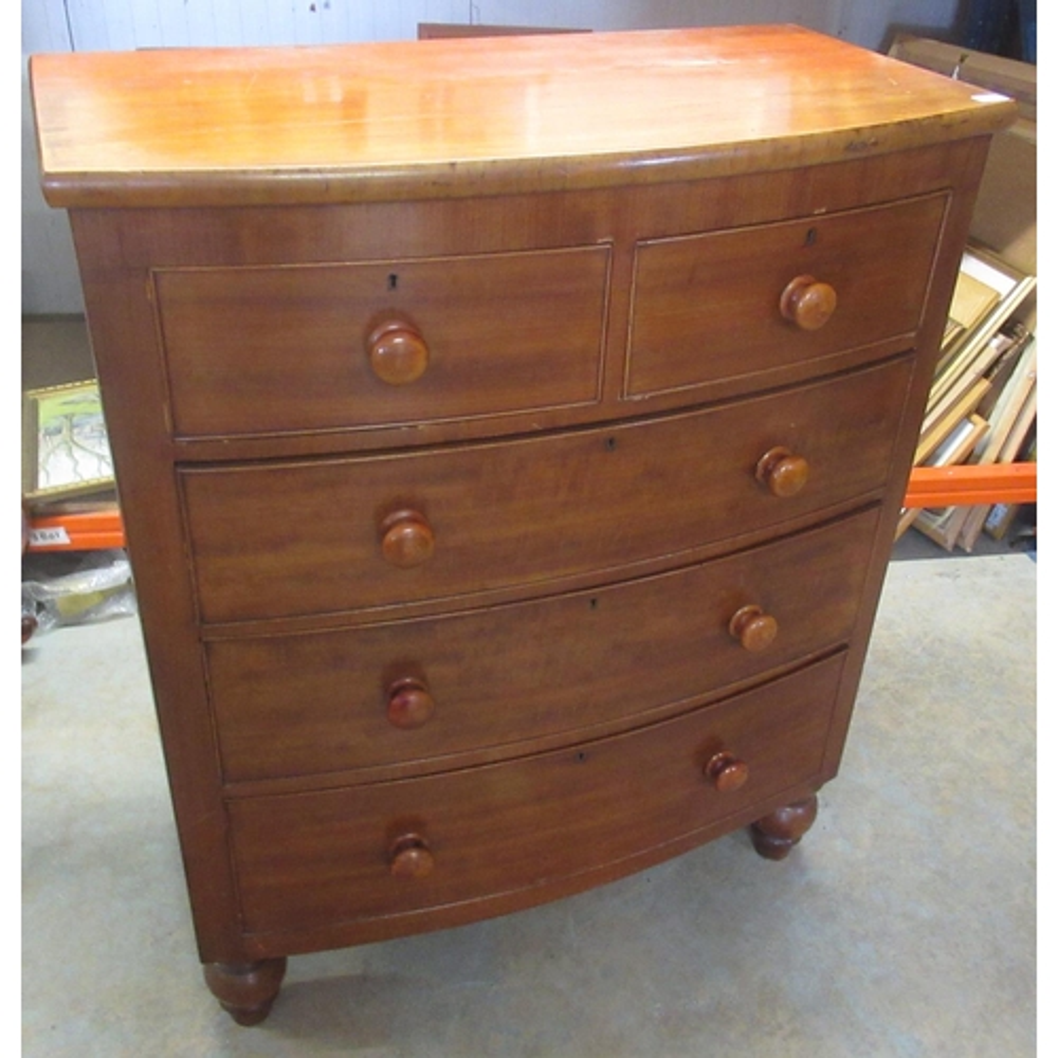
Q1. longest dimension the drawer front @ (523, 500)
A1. 0.80 m

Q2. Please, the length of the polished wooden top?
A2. 1.05 m

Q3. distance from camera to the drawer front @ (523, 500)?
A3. 1.95 m

